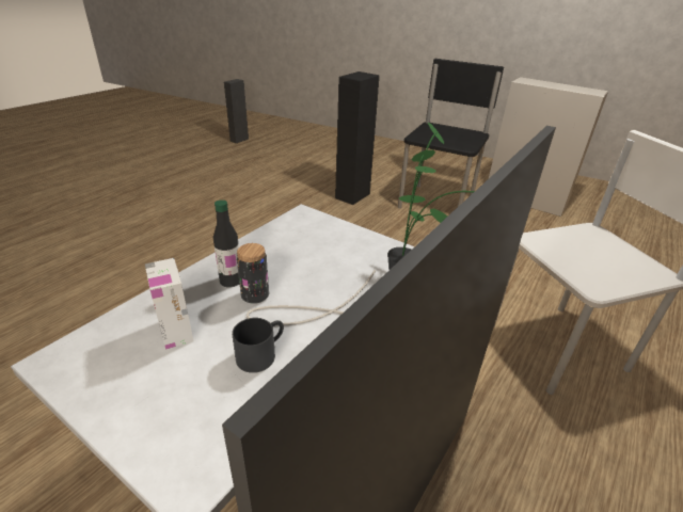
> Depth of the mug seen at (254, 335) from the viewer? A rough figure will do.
96 centimetres
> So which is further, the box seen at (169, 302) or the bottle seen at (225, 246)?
the bottle
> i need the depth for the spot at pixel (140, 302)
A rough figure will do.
108 centimetres
